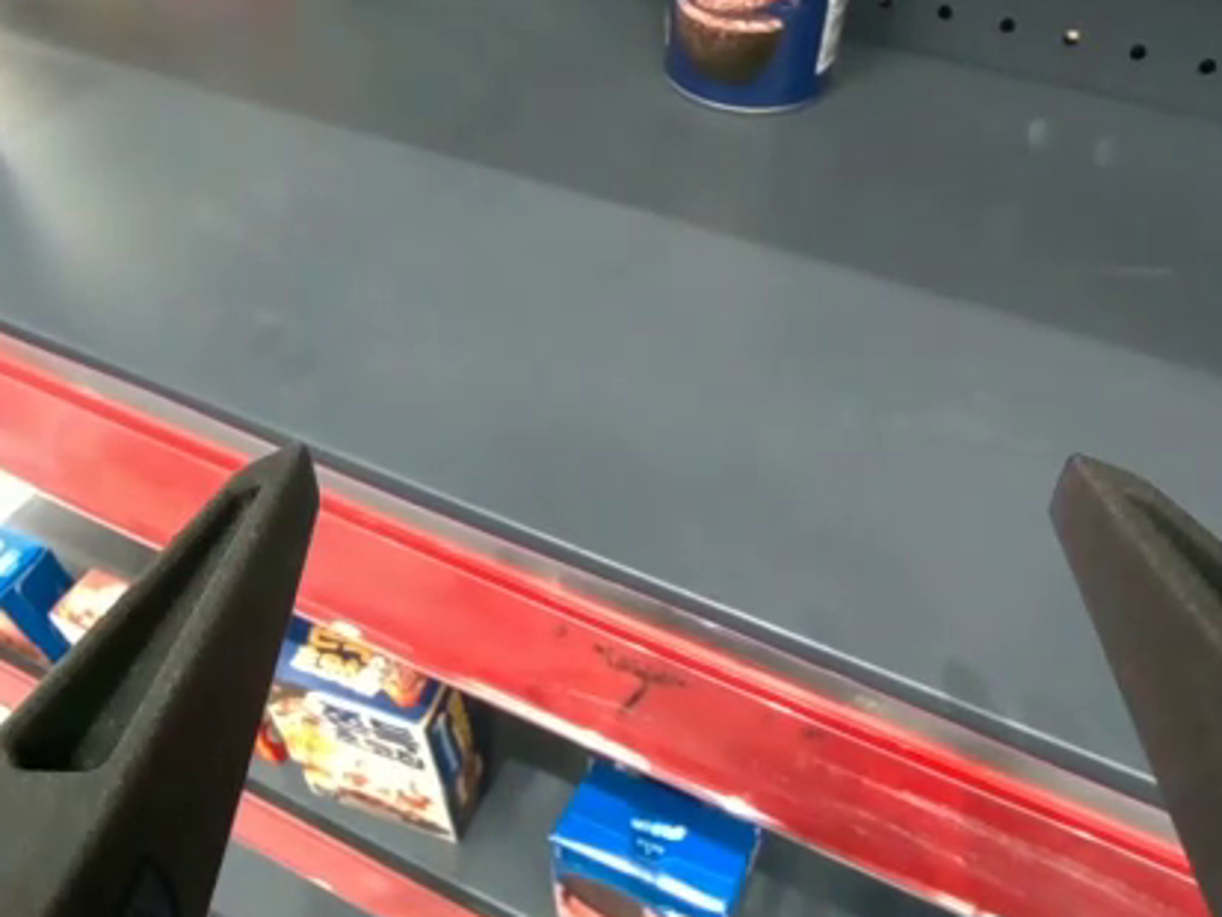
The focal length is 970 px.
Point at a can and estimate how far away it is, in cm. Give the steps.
Location: (755, 28)
Endpoints: (667, 45), (835, 45)
Size in pixels = 835 - 667 = 168 px
True size ≈ 6.3 cm
Depth = focal length · true size / size in pixels = 970 · 6.3 / 168 = 36.4 cm
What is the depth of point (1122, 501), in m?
0.111
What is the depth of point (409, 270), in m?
0.315
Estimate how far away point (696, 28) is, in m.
0.357
